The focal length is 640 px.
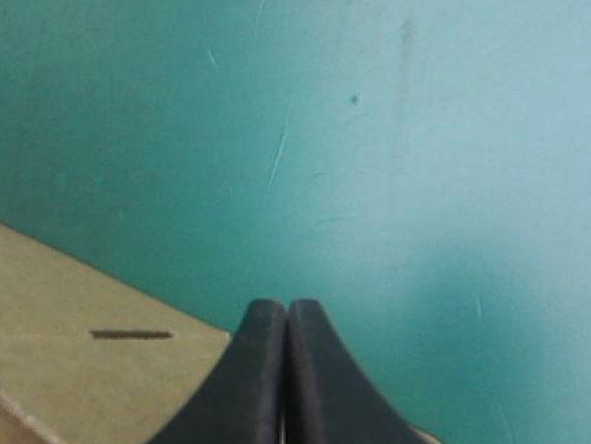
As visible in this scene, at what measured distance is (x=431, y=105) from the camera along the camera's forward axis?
27.8 cm

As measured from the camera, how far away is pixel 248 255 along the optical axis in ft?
0.974

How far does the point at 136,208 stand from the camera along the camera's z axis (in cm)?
31.3

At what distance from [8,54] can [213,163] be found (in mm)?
133

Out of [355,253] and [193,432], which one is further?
[355,253]

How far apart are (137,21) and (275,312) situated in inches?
9.79

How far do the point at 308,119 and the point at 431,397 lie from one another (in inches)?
5.11

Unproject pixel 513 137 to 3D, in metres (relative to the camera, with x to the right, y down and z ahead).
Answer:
(0.090, -0.035, 0.269)

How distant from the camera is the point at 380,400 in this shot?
0.286ft

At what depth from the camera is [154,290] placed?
30.8 cm

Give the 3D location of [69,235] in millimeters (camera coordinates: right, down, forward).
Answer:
(-113, 7, 321)

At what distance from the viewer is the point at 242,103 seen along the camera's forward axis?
0.990ft

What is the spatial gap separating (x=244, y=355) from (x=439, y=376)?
7.57 inches

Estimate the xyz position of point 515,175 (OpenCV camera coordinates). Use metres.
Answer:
(0.091, -0.019, 0.268)

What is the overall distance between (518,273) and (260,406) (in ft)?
0.674

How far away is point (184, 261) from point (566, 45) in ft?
0.628

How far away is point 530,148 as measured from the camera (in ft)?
0.876

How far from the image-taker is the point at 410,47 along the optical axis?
0.924 feet

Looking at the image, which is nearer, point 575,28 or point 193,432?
point 193,432

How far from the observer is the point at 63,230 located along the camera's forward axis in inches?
12.69
